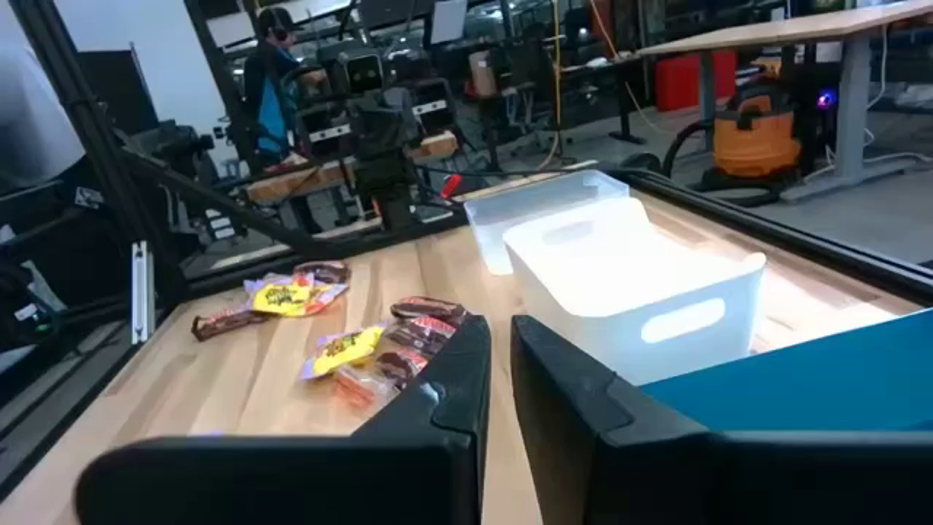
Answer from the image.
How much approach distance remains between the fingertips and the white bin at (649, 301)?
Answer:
6.4 in from the fingertips.
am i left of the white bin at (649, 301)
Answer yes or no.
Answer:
Yes
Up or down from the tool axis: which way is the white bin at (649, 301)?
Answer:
You'd move down.
